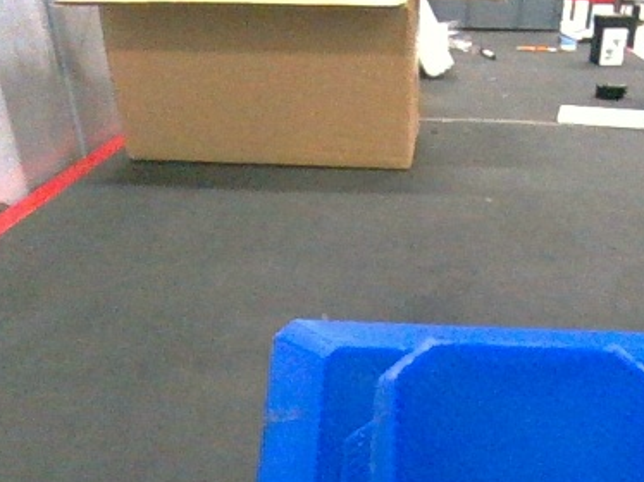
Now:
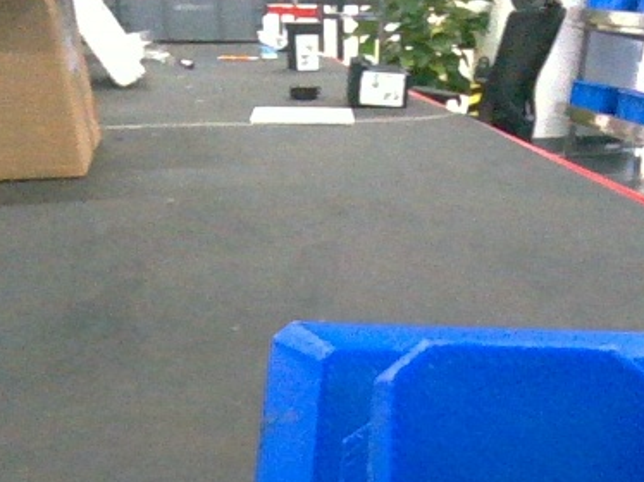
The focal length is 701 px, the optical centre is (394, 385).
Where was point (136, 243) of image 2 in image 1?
[462, 243]
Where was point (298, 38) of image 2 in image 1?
[606, 32]
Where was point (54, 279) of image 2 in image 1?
[393, 271]
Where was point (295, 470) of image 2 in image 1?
moved
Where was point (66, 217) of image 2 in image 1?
[397, 210]
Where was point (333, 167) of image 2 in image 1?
out of view
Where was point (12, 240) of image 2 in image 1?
[354, 228]
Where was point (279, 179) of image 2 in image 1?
[593, 188]
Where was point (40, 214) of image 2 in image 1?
[375, 204]
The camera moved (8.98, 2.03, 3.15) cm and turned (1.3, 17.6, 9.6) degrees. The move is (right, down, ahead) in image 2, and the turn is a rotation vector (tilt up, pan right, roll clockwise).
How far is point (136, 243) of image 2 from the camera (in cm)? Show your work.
Match in image 1: (462, 243)
Lens distortion: small
With the camera's turn undone = (462, 243) rotated by (-1.3, -17.6, -9.6) degrees = (221, 265)
Disparity in x = 221 - 136 = 85 px
Pixels from centre = 221 - 394 = -173 px
Depth = (focal length * move right - pixels from centre * move ahead) / disparity = (701 * 8.98 - (-173) * 3.15) / 85 = (6294.98 - (-544.95)) / 85 = 6839.93 / 85 = 80.5 cm
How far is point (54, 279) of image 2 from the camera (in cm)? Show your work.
Match in image 1: (393, 271)
Lens distortion: small
With the camera's turn undone = (393, 271) rotated by (-1.3, -17.6, -9.6) degrees = (153, 302)
Disparity in x = 153 - 54 = 99 px
Pixels from centre = 153 - 394 = -241 px
Depth = (focal length * move right - pixels from centre * move ahead) / disparity = (701 * 8.98 - (-241) * 3.15) / 99 = (6294.98 - (-759.15)) / 99 = 7054.13 / 99 = 71.3 cm
